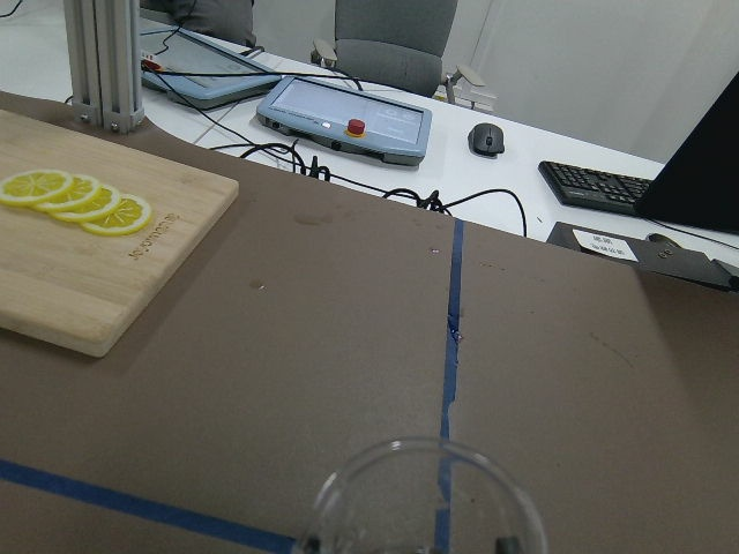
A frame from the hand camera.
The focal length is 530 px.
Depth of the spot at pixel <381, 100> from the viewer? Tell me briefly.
Somewhere near 104.0 centimetres.
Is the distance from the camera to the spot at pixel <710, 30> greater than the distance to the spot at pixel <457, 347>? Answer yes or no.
yes
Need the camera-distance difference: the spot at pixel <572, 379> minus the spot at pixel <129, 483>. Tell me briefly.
By about 14.8 centimetres.
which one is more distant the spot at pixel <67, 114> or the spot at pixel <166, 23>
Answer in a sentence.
The spot at pixel <166, 23> is the farther one.
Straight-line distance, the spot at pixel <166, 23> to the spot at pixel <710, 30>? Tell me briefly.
approx 203.9 centimetres
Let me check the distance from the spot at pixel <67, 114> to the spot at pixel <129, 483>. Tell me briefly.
44.6 centimetres or so.
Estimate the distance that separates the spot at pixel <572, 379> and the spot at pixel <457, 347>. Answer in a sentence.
That's roughly 9.9 centimetres.
